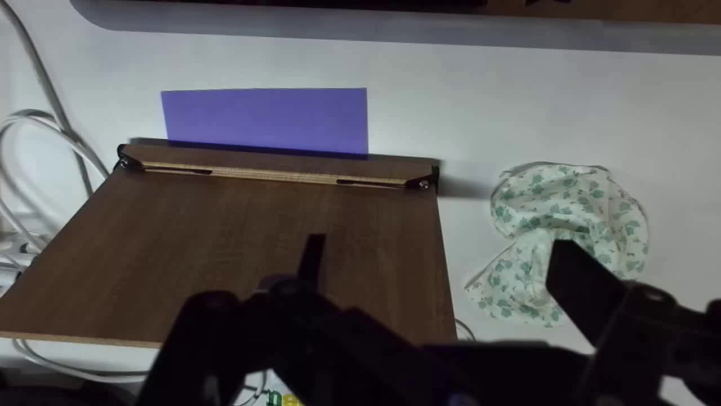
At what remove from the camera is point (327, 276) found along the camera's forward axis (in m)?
0.400

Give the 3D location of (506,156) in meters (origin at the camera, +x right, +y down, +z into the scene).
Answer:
(0.185, -0.063, 0.535)

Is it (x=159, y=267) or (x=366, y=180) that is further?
(x=366, y=180)

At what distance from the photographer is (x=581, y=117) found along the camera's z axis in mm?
515

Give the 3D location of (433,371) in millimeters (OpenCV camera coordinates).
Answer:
(13, 31, 76)

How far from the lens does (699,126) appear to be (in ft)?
1.687

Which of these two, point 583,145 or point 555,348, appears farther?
point 583,145

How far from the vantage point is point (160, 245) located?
1.388ft

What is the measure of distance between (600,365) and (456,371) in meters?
0.028

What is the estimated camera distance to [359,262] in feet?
1.366

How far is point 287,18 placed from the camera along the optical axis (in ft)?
1.602

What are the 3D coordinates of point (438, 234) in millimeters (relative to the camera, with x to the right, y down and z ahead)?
(83, 32, 453)

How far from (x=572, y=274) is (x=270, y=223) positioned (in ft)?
1.173

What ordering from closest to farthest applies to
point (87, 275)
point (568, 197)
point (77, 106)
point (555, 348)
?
1. point (555, 348)
2. point (87, 275)
3. point (568, 197)
4. point (77, 106)

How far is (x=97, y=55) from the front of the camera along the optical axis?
51.0 cm

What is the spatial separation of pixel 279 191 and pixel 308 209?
1.98 inches

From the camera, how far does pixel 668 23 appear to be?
1.568ft

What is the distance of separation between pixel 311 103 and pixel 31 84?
0.353m

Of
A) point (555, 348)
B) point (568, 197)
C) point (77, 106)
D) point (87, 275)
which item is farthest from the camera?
point (77, 106)

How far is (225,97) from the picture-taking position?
52.4 cm

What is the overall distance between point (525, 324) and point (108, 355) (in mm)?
649

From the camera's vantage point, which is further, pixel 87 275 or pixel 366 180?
pixel 366 180

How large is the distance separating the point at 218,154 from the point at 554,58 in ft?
1.410
